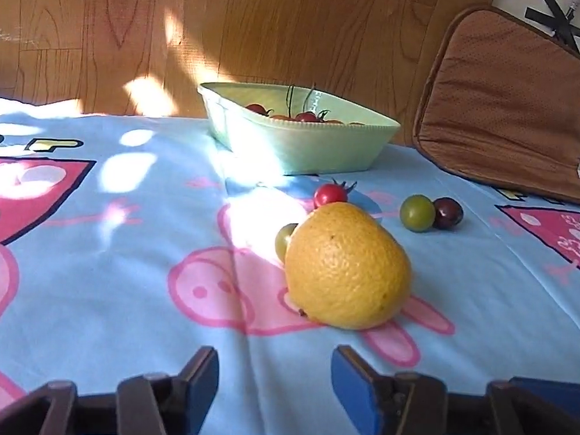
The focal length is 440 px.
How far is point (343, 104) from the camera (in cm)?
49.1
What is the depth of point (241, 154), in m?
0.397
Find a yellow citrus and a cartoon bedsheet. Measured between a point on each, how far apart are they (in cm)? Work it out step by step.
Yellow citrus: pixel (348, 266), depth ~ 19.4 cm
Cartoon bedsheet: pixel (85, 275), depth ~ 22.1 cm
Difference across the image ~ 13.7 cm
Depth difference = 22.1 - 19.4 = 2.7 cm
Straight-line distance = sqrt(difference across the image**2 + depth difference**2) = sqrt(13.7**2 + 2.7**2) = 14.0 cm
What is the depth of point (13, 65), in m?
0.445
